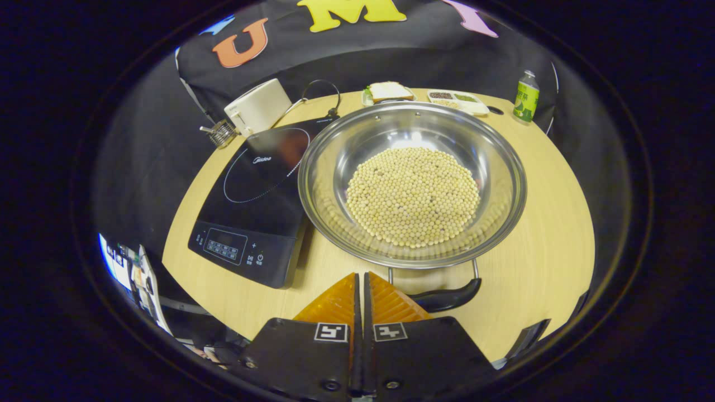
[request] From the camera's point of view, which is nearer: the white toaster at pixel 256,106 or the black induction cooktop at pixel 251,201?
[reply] The black induction cooktop is nearer the lens.
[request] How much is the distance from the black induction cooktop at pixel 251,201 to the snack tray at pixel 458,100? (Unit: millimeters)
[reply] 562mm
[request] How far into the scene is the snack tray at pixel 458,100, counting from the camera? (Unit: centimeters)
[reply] Somewhere near 36.0cm.
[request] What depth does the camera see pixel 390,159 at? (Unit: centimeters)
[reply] Looks like 27.5cm.
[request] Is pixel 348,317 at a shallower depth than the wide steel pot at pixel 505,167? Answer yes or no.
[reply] yes
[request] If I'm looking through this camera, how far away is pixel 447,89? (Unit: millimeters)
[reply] It's about 526mm away.
